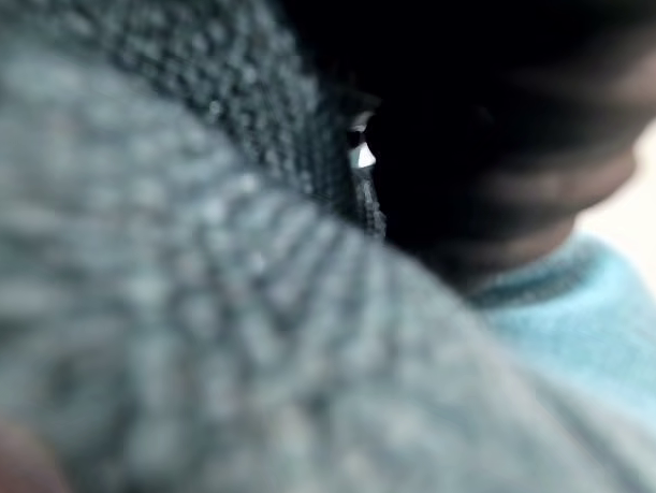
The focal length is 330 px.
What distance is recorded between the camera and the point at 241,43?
0.326ft

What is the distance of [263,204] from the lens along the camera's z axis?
0.088 m

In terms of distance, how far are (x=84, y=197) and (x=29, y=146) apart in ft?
0.040

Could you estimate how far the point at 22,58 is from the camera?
70mm

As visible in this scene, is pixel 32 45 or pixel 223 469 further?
pixel 32 45

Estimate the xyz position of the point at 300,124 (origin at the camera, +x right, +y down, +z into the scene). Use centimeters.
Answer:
(-0.7, -3.3, 9.2)

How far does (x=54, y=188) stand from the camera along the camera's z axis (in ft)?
0.206

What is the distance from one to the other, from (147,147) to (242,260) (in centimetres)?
3.4

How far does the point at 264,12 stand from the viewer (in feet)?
0.270

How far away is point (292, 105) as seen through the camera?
9.0 cm

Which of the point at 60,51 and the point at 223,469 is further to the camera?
the point at 60,51

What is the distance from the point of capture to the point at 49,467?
0.044 m

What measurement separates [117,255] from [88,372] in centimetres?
2.2

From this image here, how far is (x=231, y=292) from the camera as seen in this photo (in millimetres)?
69

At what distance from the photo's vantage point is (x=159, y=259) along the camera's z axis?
0.067 m

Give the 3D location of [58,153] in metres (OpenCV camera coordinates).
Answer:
(-0.051, -0.018, 0.066)

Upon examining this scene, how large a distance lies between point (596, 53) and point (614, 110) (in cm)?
3.1

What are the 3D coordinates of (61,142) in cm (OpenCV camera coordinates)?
(-5.1, -2.0, 6.7)

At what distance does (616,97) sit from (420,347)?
0.200 ft

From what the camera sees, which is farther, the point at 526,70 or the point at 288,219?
the point at 288,219
